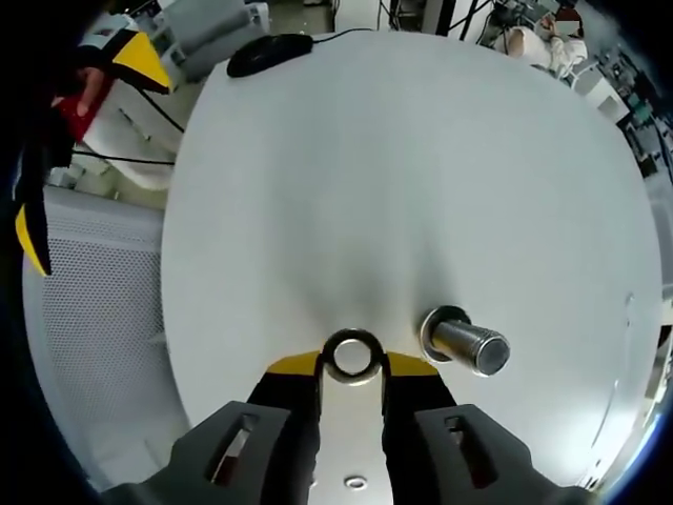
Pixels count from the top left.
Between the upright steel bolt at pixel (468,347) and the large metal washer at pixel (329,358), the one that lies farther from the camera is the large metal washer.
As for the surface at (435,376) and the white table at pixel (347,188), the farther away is the white table at pixel (347,188).
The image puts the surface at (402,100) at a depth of 6 inches.
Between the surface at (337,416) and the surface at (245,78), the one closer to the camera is the surface at (337,416).
